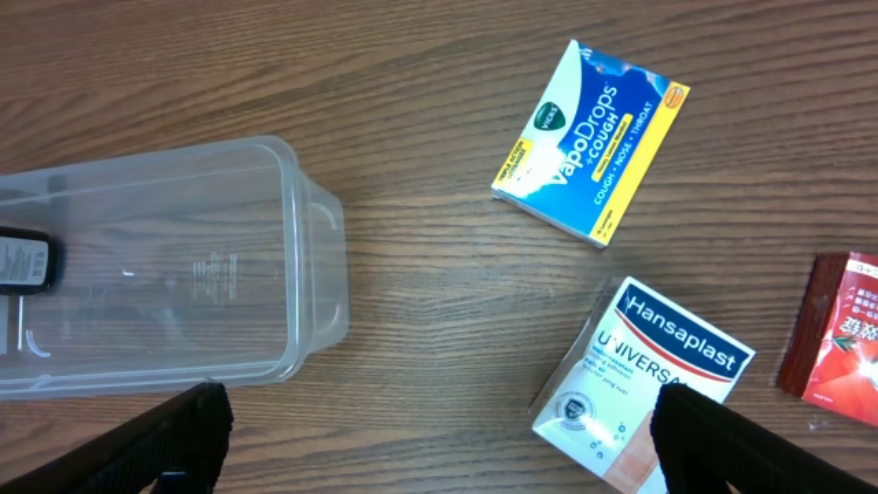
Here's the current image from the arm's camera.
Input: Robot, how far forward along the approach axis is the bottle seen at (29,247) from your fingertips? Measure in centimeters.
Output: 24.6 centimeters
Input: What's the left-right separation from the fingertips to the bottle seen at (29,247)? Measure in centimeters.
Output: left 32.7 centimeters
